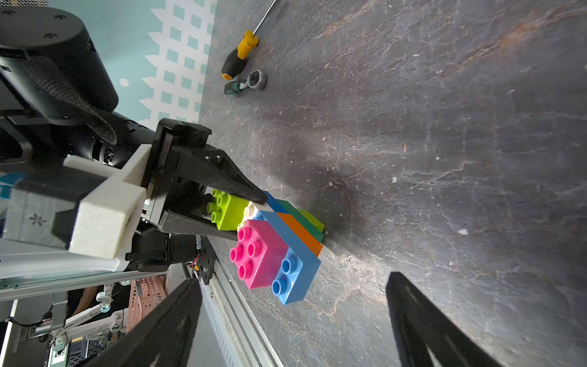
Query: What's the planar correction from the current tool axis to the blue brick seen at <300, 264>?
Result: Right by 0.7 centimeters; down by 2.0 centimeters
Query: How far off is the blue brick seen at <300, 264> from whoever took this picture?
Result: Approximately 13.5 centimeters
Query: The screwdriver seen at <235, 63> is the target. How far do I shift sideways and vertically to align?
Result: Left by 10.7 centimeters; up by 9.5 centimeters
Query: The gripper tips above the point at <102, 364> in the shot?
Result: Yes
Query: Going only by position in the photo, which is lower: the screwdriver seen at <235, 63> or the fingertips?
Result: The fingertips
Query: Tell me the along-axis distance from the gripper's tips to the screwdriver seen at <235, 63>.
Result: Approximately 38.6 centimeters
